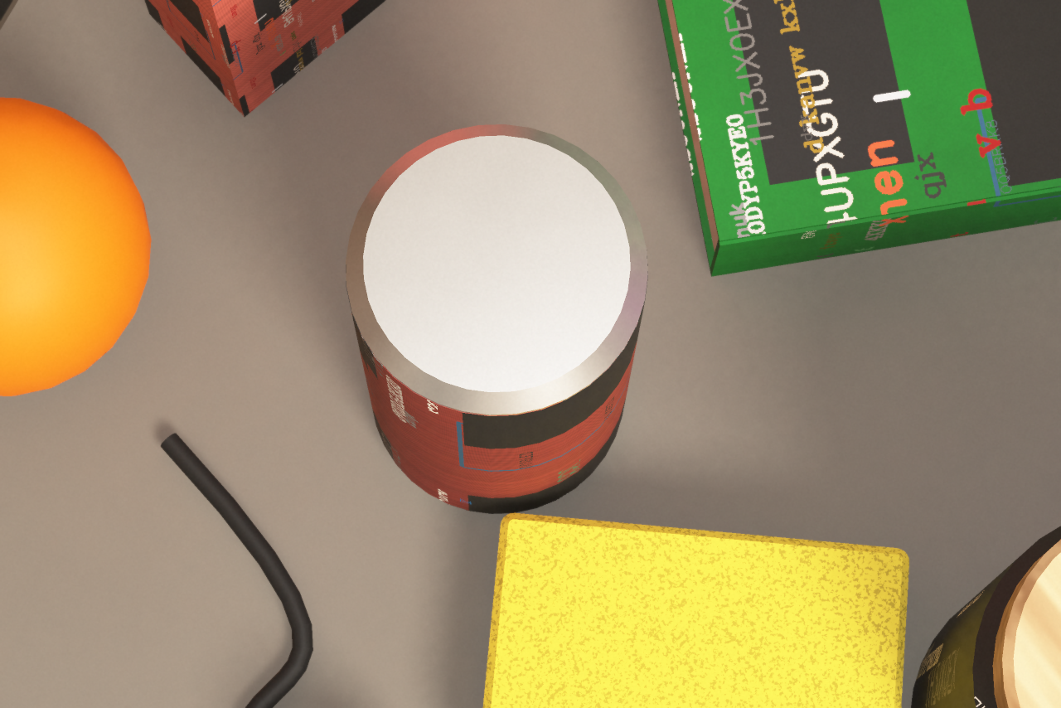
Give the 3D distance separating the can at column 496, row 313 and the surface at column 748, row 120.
Close to 13.6 centimeters.
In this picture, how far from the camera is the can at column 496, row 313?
Roughly 56.0 centimeters from the viewpoint.
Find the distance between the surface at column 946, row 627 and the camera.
Roughly 64.3 centimeters from the viewpoint.
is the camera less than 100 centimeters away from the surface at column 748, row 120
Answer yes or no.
Yes.
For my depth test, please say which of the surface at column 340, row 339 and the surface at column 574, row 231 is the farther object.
Probably the surface at column 340, row 339.
